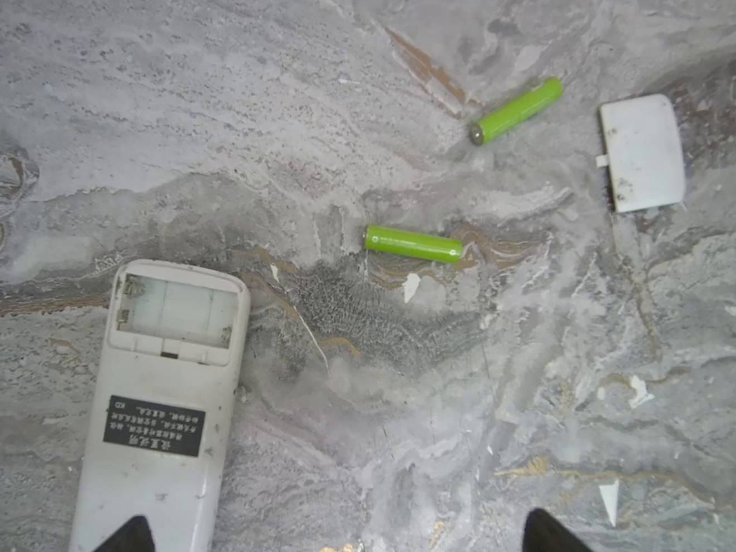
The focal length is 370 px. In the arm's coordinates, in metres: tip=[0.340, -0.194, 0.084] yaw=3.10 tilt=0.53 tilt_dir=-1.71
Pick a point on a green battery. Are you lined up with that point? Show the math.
Green battery: pixel (505, 118)
Spot straight below the gripper: (323, 453)
Error right in the image ≈ 0.081 m
Error up in the image ≈ 0.139 m
Image right, in the arm's axes = (cos(yaw), sin(yaw)) = (cos(3.10), sin(3.10)) = (-0.999, 0.042)
Image up, in the arm's axes = (-sin(yaw), cos(yaw)) = (-0.042, -0.999)
Move = error right · image right + error up · image up = 0.081 · (-0.999, 0.042) + 0.139 · (-0.042, -0.999) = (-0.087, -0.135) m
New position = tip + move = (0.340, -0.194) + (-0.087, -0.135) = (0.253, -0.329) m
Length of the move = √((-0.087)² + (-0.135)²) = 0.161 m
Lined up (within 0.02 m)? 0.161 ≥ 0.02, so no
